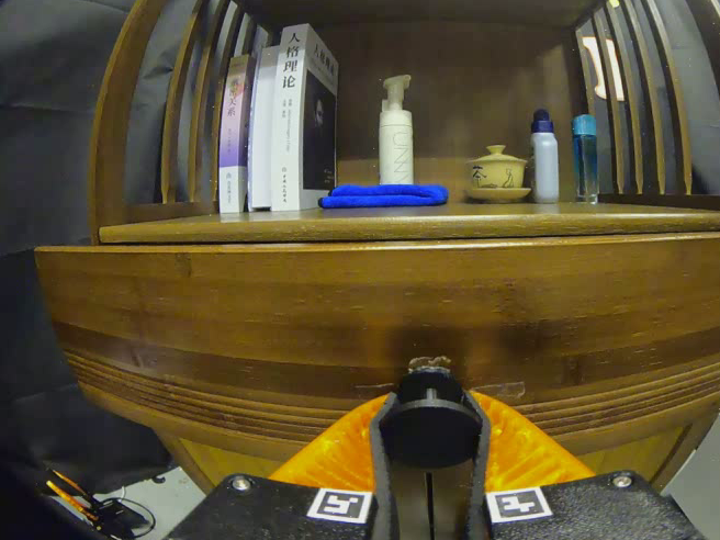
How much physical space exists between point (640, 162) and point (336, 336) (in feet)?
1.341

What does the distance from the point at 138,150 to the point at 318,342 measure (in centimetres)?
92.5

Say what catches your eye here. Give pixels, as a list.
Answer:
- drawer knob (429, 429)

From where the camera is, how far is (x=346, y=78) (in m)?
0.503

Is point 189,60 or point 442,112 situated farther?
point 442,112

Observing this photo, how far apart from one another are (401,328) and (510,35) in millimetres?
574

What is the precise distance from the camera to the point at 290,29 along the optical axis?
1.128 ft

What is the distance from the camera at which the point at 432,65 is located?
47.4 centimetres

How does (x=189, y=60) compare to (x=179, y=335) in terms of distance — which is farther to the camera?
(x=189, y=60)

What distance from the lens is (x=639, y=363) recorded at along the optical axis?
177 millimetres

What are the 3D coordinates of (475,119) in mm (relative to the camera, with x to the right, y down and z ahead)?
(170, -266, 485)

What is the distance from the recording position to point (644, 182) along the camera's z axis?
1.035ft

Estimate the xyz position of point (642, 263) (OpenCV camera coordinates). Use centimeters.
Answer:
(16.4, -0.1, 16.4)

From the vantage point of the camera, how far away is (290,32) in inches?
13.58

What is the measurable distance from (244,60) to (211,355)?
40.5 centimetres

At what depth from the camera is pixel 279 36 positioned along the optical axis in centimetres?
49.8

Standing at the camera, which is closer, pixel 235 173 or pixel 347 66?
pixel 235 173

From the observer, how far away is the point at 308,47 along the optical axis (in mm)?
356
